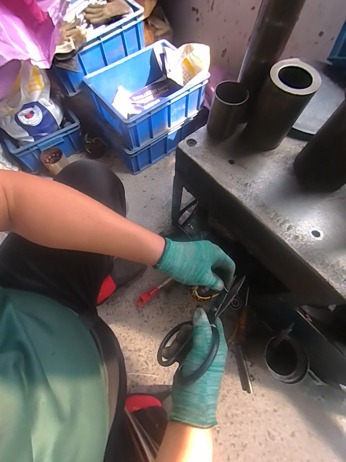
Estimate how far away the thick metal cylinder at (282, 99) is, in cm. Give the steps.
Edges: (305, 63), (249, 148)
Actual span ≈ 21.4 cm
Apparent span = √((305 − 249)² + (148 − 63)²) = 102 px
Focal length ≈ 210 px
Distance = focal length × actual span ÷ apparent span = 210 × 21.4 ÷ 102 = 44.1 cm
